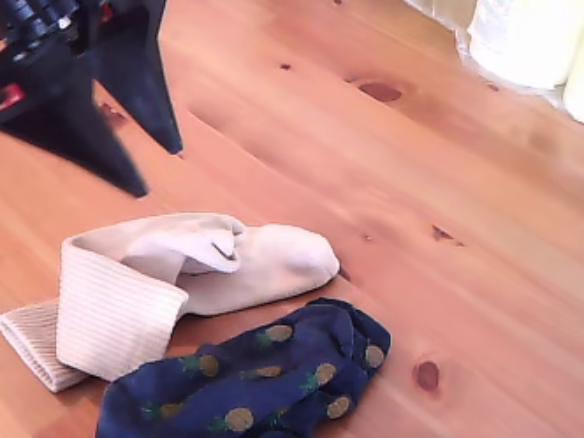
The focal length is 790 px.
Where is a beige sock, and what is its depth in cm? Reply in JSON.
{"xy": [138, 273], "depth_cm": 47.6}
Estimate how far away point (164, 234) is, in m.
0.501
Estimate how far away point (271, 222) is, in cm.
58.9
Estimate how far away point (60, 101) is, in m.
0.369
